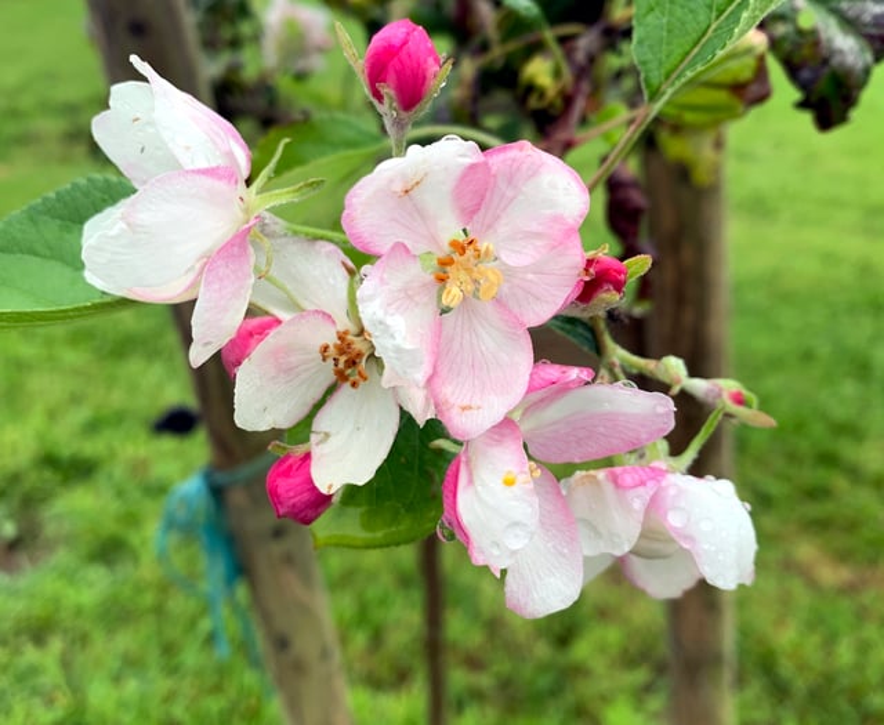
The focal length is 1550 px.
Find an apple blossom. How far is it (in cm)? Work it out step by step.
Position in the image: (174, 207)
Edge pixels: (138, 58), (202, 359)
Apparent span = √((202 - 138)² + (359 - 58)²) = 308 px
Actual span ≈ 4.7 cm
Depth = focal length × actual span / apparent span = 1550 × 4.7 / 308 = 23.7 cm
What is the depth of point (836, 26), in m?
0.364
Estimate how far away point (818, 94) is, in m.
0.367
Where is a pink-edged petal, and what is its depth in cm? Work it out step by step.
Position in the image: (163, 229)
Edge pixels: (87, 271), (242, 188)
Apparent span = √((242 - 87)² + (271 - 188)²) = 176 px
Actual span ≈ 2.6 cm
Depth = focal length × actual span / apparent span = 1550 × 2.6 / 176 = 22.9 cm
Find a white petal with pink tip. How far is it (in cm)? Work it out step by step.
Position in the image: (285, 374)
Edge pixels: (246, 430), (326, 314)
Apparent span = √((326 - 246)² + (430 - 314)²) = 141 px
Actual span ≈ 2.3 cm
Depth = focal length × actual span / apparent span = 1550 × 2.3 / 141 = 25.3 cm
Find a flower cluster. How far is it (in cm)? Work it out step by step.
Position in the image: (415, 336)
Edge pixels: (111, 104), (746, 579)
Apparent span = √((746 - 111)² + (579 - 104)²) = 793 px
Actual span ≈ 12.4 cm
Depth = focal length × actual span / apparent span = 1550 × 12.4 / 793 = 24.2 cm
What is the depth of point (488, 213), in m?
0.242
